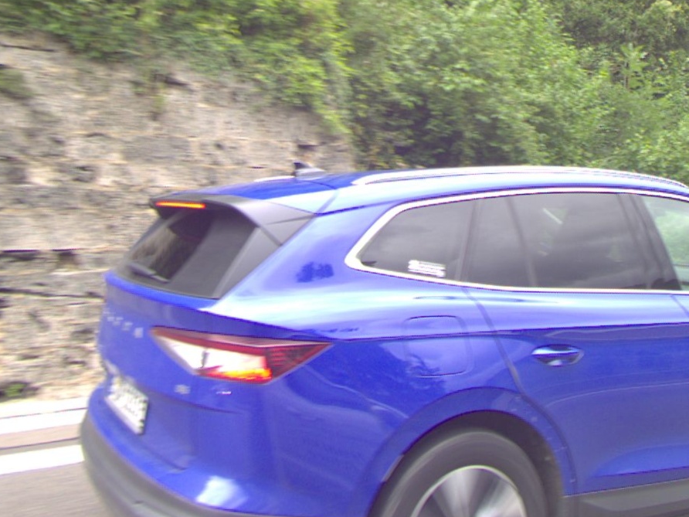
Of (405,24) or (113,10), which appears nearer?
(113,10)

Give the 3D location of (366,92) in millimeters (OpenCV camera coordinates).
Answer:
(298, -2147, 10128)

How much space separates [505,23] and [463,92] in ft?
10.3

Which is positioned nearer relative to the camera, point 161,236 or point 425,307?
point 161,236

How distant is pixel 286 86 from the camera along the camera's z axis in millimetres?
7325

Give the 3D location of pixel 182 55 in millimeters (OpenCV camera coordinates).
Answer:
(-1521, -1836, 7029)

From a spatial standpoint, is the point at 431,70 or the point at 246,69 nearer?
the point at 246,69

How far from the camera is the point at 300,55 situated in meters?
7.63

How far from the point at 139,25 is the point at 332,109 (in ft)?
6.48

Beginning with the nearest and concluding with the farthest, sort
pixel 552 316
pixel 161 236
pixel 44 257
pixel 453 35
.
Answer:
pixel 44 257 < pixel 161 236 < pixel 552 316 < pixel 453 35

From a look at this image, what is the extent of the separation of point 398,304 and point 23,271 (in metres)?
1.11

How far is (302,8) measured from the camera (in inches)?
309

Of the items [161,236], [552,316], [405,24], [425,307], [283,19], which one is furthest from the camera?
[405,24]

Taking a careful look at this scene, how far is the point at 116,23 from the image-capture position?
22.2 feet

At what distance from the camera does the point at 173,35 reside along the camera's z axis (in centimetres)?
700

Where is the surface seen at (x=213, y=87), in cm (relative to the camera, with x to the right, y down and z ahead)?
(-124, -155, 711)

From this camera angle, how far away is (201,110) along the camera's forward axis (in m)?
7.02

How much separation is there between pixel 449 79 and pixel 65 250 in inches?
306

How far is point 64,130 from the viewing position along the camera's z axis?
20.8 ft

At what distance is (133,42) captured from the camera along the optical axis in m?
6.78

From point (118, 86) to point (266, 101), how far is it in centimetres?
144

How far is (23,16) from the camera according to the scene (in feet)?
20.9

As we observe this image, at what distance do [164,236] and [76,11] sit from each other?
16.8 feet
